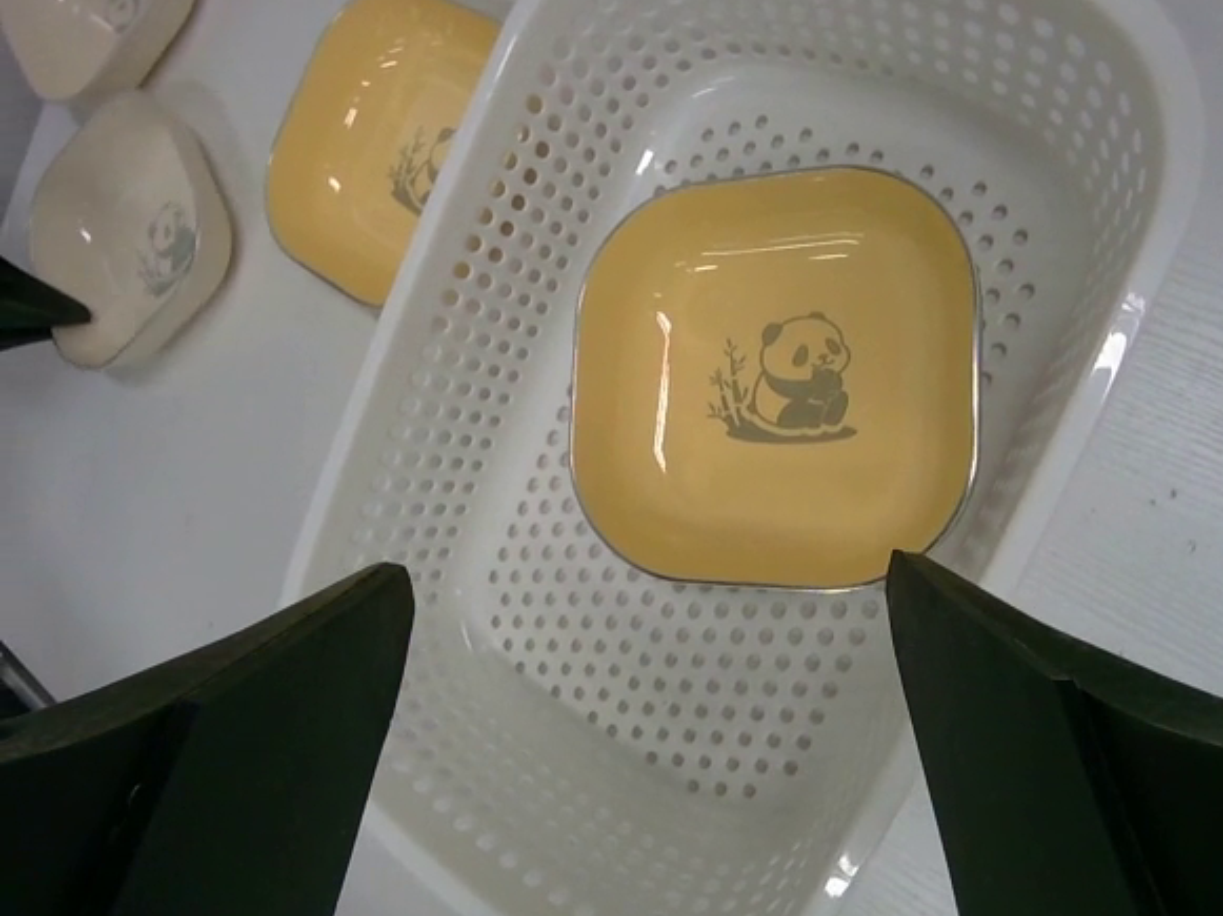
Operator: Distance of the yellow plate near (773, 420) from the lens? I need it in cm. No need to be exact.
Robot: 31 centimetres
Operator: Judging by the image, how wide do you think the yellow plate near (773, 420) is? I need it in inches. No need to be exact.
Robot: 6 inches
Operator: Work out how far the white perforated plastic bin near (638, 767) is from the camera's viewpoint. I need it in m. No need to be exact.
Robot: 0.35 metres
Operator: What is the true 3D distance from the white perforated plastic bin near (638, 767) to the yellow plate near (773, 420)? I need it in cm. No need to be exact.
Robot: 16 centimetres
